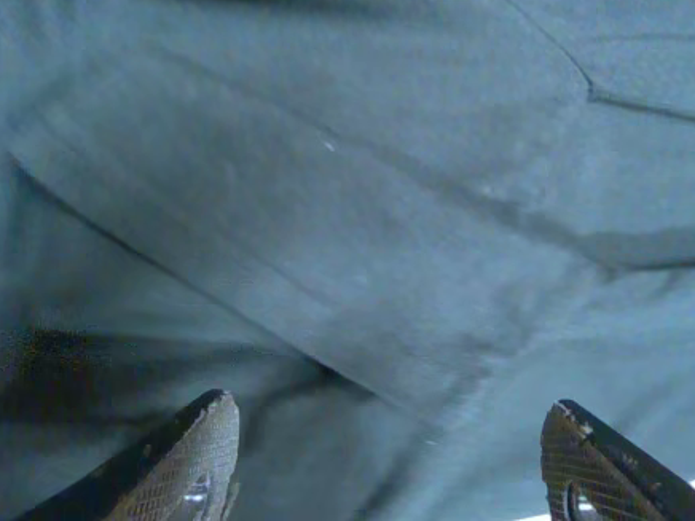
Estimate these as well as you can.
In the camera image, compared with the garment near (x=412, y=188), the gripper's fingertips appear lower.
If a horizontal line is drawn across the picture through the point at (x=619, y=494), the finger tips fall above it.
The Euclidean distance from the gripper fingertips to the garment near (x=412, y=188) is 10.3 cm.
